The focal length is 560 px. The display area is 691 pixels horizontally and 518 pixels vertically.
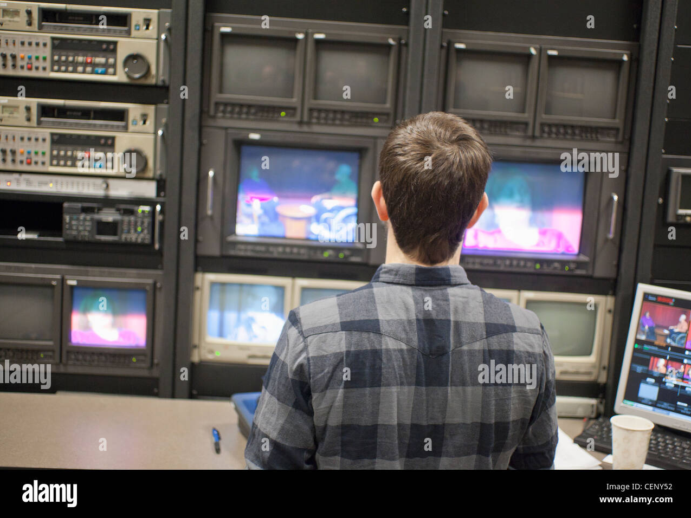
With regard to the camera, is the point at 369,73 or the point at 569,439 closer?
the point at 569,439

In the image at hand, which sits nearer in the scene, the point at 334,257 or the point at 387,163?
the point at 387,163

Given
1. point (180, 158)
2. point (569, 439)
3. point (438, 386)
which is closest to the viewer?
point (438, 386)

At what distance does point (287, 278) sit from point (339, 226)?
0.25 m

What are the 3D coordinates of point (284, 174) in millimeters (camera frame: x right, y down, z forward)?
(-209, -288, 1914)

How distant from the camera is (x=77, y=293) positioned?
1897 mm

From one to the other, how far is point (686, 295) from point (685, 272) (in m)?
0.37

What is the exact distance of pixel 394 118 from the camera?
1.88 metres

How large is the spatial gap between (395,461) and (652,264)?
4.93 feet

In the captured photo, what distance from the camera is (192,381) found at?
1.94 metres

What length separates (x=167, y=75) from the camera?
6.00ft

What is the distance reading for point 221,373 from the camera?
76.5 inches

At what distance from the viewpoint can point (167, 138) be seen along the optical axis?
1.86m

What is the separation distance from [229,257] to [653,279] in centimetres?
146

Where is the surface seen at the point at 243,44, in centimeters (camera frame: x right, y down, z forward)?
(-34, -71, 184)

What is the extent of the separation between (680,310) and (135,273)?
170 cm

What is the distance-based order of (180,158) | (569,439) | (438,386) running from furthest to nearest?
(180,158) > (569,439) > (438,386)

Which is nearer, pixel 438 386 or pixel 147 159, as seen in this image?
pixel 438 386

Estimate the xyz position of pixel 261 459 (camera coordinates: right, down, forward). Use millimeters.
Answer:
(-123, 293, 820)

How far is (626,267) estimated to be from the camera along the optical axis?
1.89 m

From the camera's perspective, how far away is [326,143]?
1.86 metres

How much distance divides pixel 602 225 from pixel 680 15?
719 mm

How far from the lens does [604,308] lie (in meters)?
1.94
